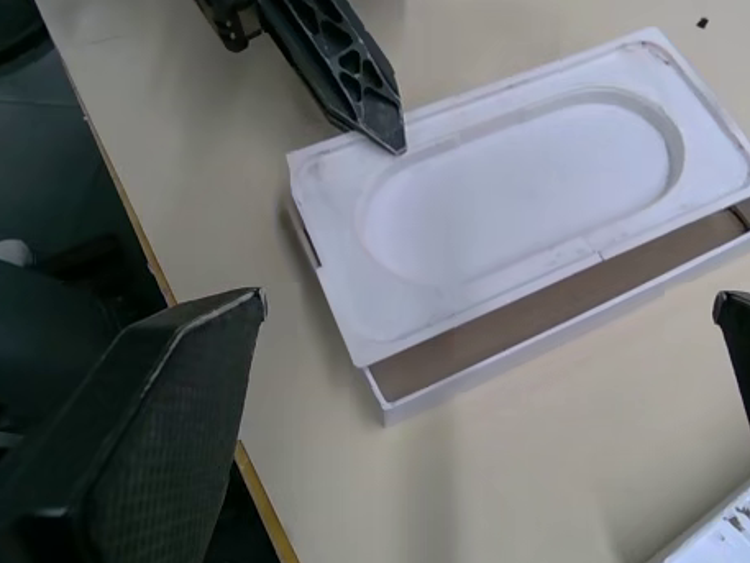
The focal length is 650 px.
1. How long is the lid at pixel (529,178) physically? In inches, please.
Around 6.6 in, longest side.
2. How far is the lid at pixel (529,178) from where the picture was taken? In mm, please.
246 mm.
